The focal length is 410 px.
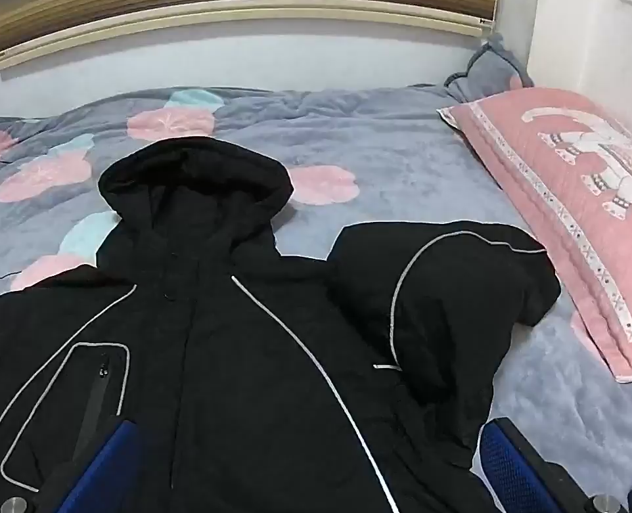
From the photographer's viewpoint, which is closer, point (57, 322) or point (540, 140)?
point (57, 322)

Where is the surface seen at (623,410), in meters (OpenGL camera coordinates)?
(0.331, -0.152, -0.320)

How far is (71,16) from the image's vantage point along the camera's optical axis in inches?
30.79

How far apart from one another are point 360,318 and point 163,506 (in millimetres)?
235

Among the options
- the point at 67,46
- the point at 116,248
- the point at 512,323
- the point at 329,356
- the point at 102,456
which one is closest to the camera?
the point at 102,456

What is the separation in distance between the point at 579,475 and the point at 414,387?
18.1 cm

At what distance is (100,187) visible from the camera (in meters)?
0.524

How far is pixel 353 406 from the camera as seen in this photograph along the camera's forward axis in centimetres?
32.3

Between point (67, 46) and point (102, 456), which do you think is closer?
point (102, 456)

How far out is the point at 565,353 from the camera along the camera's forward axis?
1.260 ft

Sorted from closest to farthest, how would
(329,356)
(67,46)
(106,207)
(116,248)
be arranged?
(329,356) < (116,248) < (106,207) < (67,46)

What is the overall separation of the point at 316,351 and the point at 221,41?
0.892m

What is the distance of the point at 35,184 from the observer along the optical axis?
0.671m

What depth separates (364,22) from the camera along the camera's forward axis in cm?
93.0

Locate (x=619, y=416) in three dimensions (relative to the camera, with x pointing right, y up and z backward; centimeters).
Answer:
(32.0, -15.6, -31.4)

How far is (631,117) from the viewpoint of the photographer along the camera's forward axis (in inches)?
27.87

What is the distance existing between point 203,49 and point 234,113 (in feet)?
0.761

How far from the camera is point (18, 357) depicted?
332 mm

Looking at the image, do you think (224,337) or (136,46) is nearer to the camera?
(224,337)

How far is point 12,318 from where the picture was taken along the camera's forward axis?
1.230 ft

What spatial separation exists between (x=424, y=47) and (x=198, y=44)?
59.2cm

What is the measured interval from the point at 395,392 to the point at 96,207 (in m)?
0.552

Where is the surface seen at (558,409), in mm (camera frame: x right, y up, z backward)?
(237, -142, -326)
